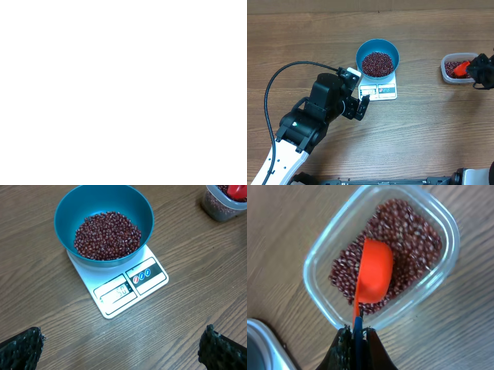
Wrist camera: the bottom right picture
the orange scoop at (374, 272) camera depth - 0.140 m
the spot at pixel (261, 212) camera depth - 0.315 m
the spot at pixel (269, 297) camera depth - 0.328 m
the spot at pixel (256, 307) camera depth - 0.345 m
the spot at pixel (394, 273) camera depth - 0.199 m
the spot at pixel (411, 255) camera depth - 0.189 m
